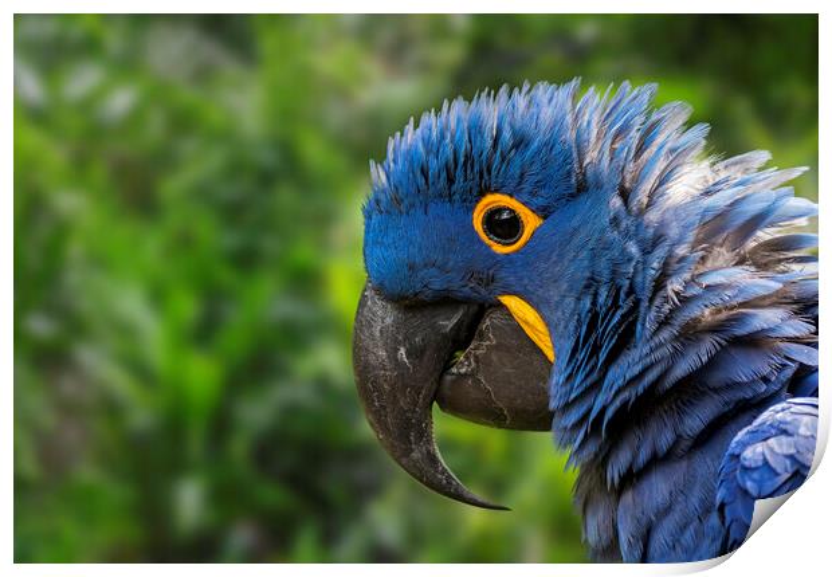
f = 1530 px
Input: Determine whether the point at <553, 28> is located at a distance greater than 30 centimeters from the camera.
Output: Yes
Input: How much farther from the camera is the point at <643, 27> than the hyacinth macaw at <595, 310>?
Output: Approximately 13.6 centimeters
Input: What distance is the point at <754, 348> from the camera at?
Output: Approximately 50.4 centimeters
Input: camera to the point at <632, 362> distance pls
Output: Approximately 50.5 centimeters
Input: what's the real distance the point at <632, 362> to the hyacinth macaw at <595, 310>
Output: Approximately 2.2 centimeters
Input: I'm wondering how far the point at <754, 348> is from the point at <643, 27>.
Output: Approximately 19.4 centimeters
